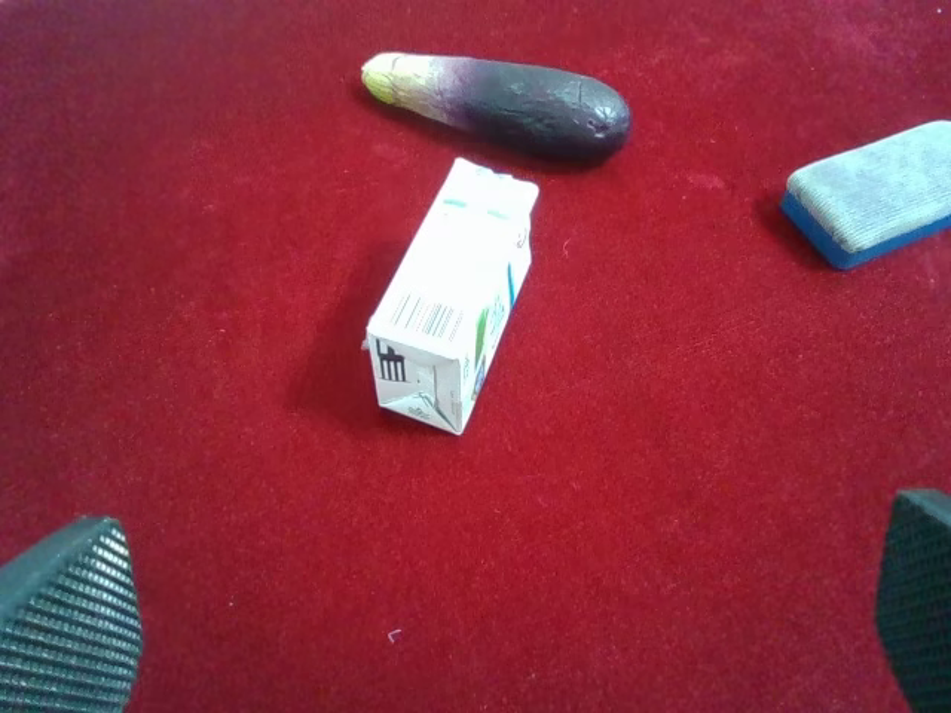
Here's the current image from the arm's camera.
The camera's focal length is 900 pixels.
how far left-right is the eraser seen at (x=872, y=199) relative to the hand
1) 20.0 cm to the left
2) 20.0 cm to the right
2
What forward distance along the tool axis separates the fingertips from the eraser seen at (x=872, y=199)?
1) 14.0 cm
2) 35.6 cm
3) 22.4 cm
2
